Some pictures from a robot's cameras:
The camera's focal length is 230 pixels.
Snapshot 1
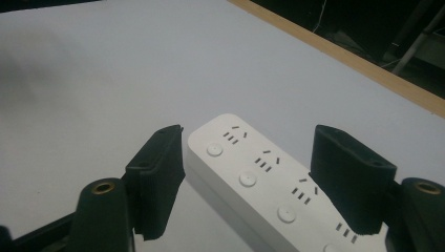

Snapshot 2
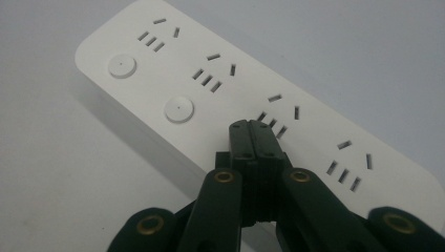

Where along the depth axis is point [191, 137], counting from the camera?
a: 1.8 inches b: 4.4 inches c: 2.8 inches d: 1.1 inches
b: 4.4 inches
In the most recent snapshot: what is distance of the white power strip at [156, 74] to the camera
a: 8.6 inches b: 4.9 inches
b: 4.9 inches
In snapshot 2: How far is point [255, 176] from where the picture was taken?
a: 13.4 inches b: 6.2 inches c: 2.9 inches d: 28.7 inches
c: 2.9 inches
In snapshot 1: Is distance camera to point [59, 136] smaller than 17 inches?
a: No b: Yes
b: Yes
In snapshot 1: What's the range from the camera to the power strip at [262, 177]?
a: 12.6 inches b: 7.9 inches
b: 7.9 inches
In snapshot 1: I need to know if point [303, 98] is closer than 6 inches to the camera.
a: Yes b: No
b: No
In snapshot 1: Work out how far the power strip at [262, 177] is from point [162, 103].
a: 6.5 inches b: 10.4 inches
a: 6.5 inches
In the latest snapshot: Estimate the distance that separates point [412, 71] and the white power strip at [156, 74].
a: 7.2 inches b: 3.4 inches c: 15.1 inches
a: 7.2 inches
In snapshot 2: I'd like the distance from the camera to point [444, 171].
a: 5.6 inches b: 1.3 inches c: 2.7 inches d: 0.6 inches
a: 5.6 inches
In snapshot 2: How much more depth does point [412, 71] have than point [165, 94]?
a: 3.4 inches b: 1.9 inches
b: 1.9 inches
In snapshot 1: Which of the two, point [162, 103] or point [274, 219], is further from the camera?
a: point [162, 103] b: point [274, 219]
a: point [162, 103]
